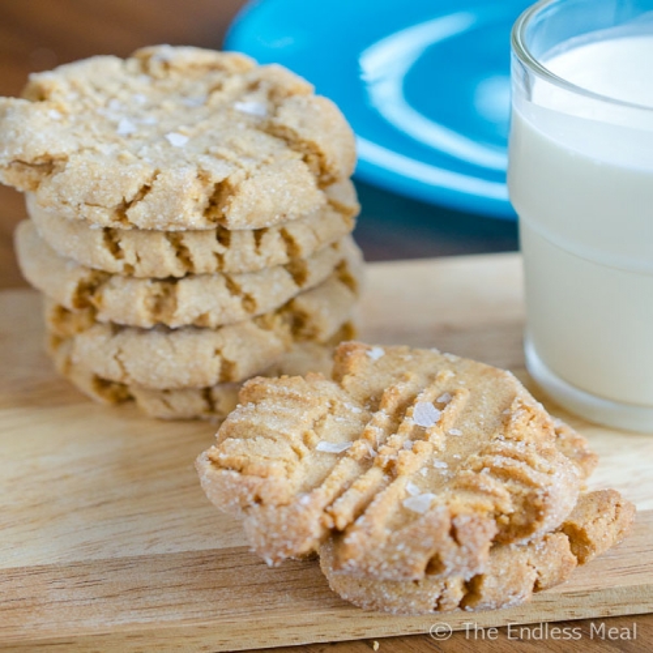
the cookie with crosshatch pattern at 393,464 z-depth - 10.4 inches
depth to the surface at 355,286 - 12.9 inches
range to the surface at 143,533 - 11.3 inches
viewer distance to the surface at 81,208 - 11.4 inches
